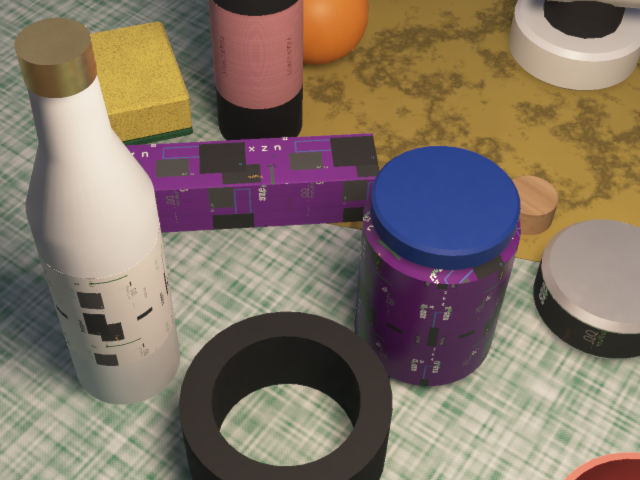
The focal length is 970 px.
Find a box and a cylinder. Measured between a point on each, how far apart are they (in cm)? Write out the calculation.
Box: at (260, 181), depth ~ 60.2 cm
Cylinder: at (536, 204), depth ~ 62.1 cm
Difference across the image ~ 17.5 cm
Depth difference = 62.1 - 60.2 = 1.9 cm
Distance = sqrt(difference across the image**2 + depth difference**2) = sqrt(17.5**2 + 1.9**2) = 17.6 cm
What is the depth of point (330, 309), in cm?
59.1
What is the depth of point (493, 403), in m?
0.55
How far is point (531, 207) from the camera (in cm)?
61.9
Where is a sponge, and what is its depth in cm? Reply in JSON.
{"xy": [142, 84], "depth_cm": 66.7}
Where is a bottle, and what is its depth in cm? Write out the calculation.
Location: (95, 224)
Edge pixels: (31, 229), (153, 191)
Size in pixels = sqrt((153 - 31)**2 + (229 - 191)**2) = 128 px
Actual size ~ 5.8 cm
Distance from the camera = focal length * actual size / size in pixels = 970 * 5.8 / 128 = 44.0 cm
